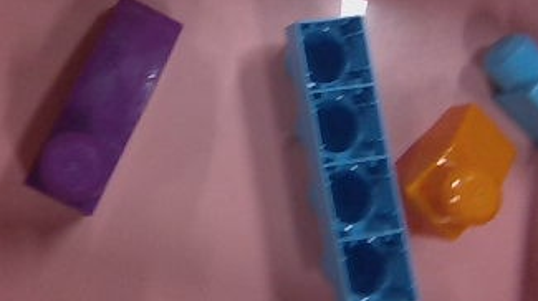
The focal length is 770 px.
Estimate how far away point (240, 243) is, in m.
0.362
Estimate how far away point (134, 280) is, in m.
0.349
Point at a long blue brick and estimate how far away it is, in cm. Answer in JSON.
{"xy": [351, 164], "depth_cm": 33.8}
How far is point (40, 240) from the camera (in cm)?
34.3
